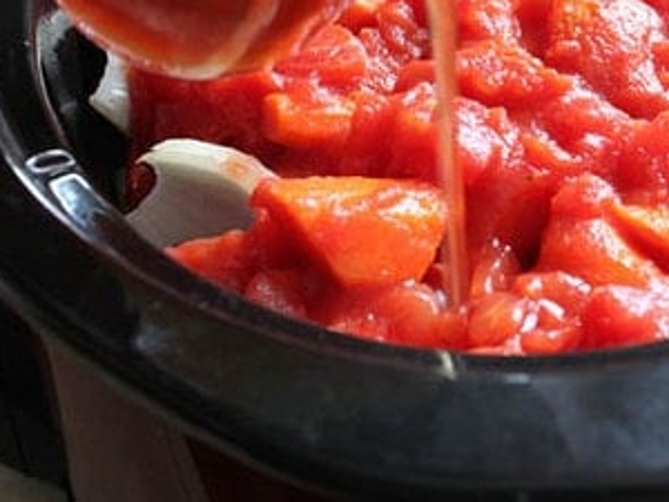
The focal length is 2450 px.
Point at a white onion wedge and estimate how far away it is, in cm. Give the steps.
Position in the image: (197, 190)
Edge pixels: (128, 219), (262, 163)
Apparent size = √((262 - 128)² + (219 - 163)²) = 145 px
Actual size ≈ 3.8 cm
Depth = focal length × actual size / apparent size = 2450 × 3.8 / 145 = 64.2 cm
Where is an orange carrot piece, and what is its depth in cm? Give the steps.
Position in the image: (360, 224)
Edge pixels: (253, 199), (440, 242)
Apparent size = √((440 - 253)² + (242 - 199)²) = 192 px
Actual size ≈ 4.7 cm
Depth = focal length × actual size / apparent size = 2450 × 4.7 / 192 = 60.0 cm
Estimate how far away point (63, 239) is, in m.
0.565
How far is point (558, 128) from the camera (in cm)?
64.2
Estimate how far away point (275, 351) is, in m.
0.540
